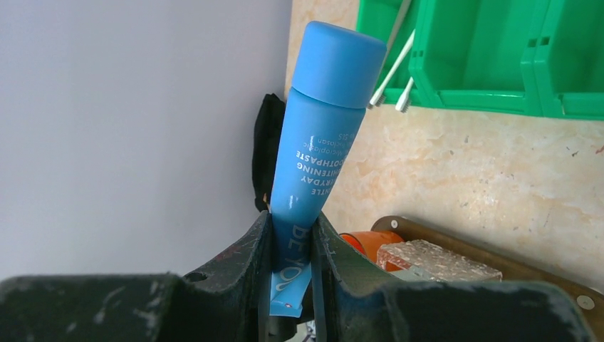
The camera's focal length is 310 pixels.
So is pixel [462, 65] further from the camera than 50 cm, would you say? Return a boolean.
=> false
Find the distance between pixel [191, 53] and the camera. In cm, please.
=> Roughly 70.1 cm.
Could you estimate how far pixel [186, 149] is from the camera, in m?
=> Roughly 0.739 m.
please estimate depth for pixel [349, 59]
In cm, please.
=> Depth: 9.4 cm.
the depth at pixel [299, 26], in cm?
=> Somewhere near 72.4 cm.
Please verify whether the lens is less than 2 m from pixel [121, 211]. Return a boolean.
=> true
